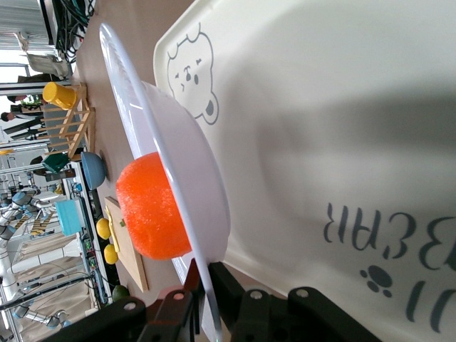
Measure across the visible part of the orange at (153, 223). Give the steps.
Real size ≈ 6.6 cm
Edge pixels: (132, 161), (166, 259)
Size in pixels = √((166 − 132)² + (259 − 161)²) = 104 px
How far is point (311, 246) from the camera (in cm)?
21.3
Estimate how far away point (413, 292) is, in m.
0.155
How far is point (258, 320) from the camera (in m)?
0.096
